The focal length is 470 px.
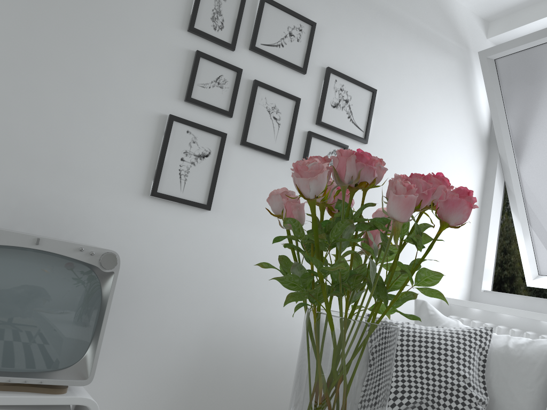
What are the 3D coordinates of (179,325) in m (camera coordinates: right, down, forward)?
(-0.34, 0.44, 1.73)

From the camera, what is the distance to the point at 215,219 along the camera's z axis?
1.81 m

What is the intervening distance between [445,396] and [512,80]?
1.68 meters

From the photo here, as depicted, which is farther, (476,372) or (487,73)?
(487,73)

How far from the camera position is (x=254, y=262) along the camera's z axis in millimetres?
1892

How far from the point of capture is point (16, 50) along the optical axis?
149 centimetres

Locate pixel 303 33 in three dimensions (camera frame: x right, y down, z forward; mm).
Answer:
(127, -733, 2028)

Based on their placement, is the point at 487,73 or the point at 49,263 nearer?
the point at 49,263

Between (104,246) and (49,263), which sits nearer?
(49,263)

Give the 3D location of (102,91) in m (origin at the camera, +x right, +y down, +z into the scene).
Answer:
(-0.58, -0.39, 1.62)

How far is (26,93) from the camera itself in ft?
4.93

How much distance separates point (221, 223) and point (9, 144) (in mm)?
760

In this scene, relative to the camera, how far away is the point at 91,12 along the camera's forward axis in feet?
5.27

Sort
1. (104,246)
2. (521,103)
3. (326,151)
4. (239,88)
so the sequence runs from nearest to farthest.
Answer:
(104,246) → (239,88) → (326,151) → (521,103)

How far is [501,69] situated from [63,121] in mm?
2144

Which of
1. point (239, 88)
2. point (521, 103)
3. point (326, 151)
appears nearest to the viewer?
point (239, 88)

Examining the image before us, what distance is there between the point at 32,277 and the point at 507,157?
2366 mm

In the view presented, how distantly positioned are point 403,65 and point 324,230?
70.6 inches

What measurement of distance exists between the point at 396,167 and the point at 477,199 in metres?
0.62

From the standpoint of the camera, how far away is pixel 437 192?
831mm

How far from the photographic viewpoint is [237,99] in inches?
73.9

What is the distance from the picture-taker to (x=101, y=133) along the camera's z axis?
63.5 inches

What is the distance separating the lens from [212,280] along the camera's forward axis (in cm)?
180
